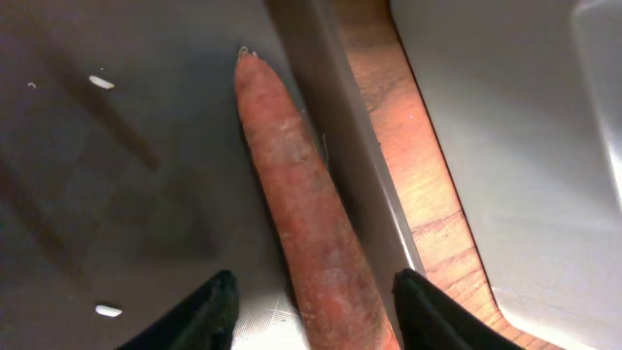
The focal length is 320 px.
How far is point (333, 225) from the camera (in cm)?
9.4
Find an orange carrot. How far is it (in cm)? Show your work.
Pixel: (337, 296)
Opposite edges: (273, 215), (337, 192)
Size in pixels = sqrt((337 - 273)^2 + (215 - 192)^2) = 68 px
Physical size: about 2.1 cm
Depth = focal length * physical size / size in pixels = 320 * 2.1 / 68 = 9.9 cm
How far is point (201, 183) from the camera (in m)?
0.102
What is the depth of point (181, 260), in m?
0.101
